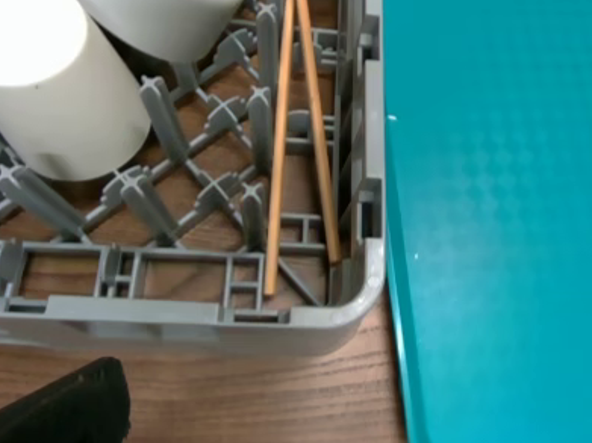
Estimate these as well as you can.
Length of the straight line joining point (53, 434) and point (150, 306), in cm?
12.0
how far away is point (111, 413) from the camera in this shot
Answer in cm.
9.6
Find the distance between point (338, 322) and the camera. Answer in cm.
20.7
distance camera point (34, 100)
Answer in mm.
230
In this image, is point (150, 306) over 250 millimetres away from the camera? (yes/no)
No.
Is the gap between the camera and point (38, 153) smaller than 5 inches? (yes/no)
No.
